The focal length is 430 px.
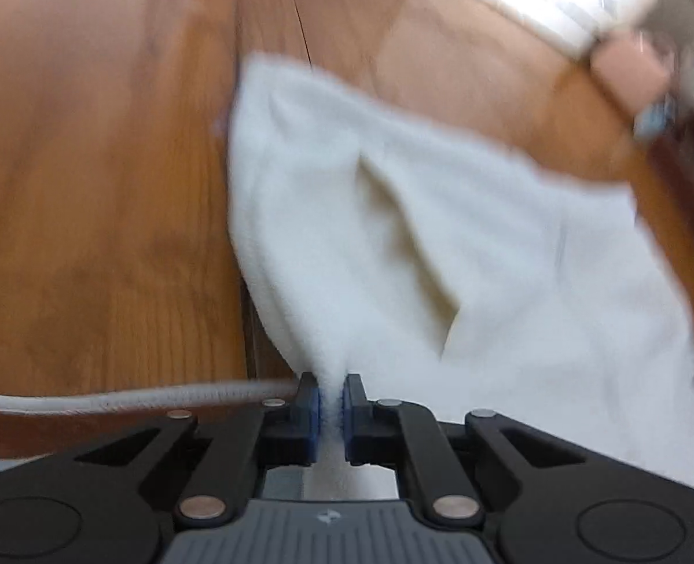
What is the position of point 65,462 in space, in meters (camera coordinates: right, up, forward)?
(-0.052, -0.034, 0.063)

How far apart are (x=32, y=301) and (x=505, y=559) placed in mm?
188

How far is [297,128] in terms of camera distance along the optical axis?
0.805 feet

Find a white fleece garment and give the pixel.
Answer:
(436,224)

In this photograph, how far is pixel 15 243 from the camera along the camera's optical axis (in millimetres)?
154

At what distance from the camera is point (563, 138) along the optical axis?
0.541 meters

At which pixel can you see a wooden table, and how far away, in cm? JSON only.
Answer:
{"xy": [32, 183], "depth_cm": 17.1}

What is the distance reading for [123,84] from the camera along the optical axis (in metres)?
0.228

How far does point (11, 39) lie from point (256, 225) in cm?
25.5

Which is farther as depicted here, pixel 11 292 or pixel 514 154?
pixel 514 154

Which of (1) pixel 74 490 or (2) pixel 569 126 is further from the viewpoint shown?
(2) pixel 569 126

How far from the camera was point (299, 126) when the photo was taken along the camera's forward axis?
0.810ft

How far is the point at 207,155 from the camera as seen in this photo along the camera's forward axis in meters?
0.230

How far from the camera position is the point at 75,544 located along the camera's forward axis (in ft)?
0.143

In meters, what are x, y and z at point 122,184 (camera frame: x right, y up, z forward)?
(-0.115, 0.050, 0.195)

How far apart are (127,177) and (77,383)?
0.364 feet

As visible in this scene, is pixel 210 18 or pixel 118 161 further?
pixel 210 18

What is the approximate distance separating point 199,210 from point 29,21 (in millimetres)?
238

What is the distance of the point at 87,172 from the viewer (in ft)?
0.621
